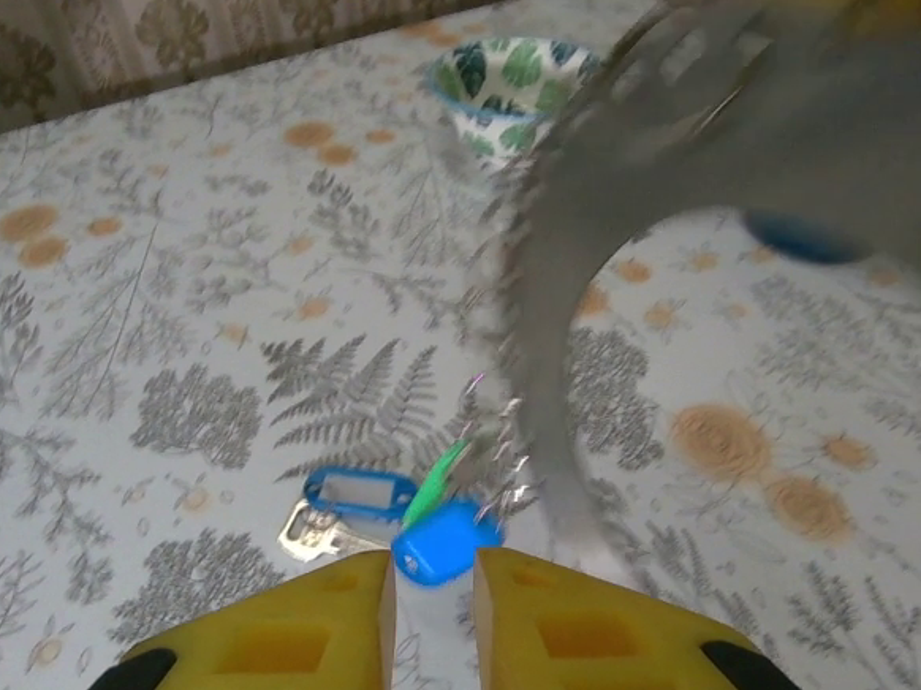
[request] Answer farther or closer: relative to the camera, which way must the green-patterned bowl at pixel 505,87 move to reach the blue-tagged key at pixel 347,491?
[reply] closer
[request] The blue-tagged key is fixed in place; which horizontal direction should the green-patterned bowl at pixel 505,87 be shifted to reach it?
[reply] left
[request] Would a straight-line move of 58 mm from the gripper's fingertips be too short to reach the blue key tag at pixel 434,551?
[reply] Yes
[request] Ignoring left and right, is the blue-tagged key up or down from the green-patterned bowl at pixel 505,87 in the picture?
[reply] down
